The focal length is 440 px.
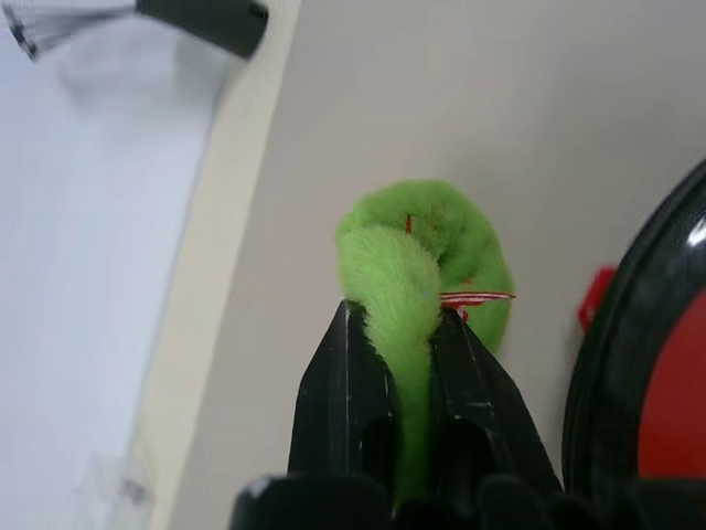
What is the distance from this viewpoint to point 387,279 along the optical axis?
2.90 inches

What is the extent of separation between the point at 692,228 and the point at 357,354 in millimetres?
90

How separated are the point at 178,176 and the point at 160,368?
23.4cm

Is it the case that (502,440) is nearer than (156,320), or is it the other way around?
(502,440)

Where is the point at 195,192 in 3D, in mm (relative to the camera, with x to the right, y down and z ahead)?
(-203, -96, 560)

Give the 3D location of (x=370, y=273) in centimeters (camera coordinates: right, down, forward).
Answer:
(0.3, 0.1, 7.6)

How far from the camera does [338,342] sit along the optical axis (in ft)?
0.225

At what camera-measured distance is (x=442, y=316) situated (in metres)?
0.076

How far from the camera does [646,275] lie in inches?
4.06

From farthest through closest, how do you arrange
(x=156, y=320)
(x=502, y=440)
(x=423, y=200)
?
(x=156, y=320) > (x=423, y=200) > (x=502, y=440)

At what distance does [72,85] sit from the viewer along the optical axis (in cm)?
46.1

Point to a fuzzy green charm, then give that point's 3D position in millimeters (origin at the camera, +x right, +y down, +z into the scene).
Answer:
[425,260], at (13, -1, 78)

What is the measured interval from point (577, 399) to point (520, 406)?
5.4 cm

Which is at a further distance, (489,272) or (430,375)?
(489,272)

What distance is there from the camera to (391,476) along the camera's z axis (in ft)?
0.201

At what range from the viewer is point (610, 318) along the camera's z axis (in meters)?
0.107

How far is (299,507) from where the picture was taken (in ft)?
0.165
